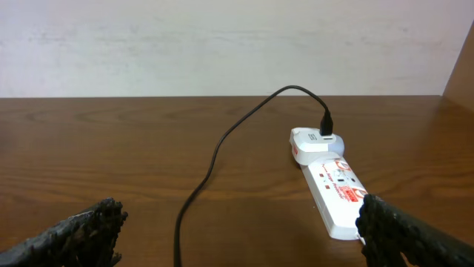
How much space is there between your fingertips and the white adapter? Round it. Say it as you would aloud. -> Twenty-five centimetres
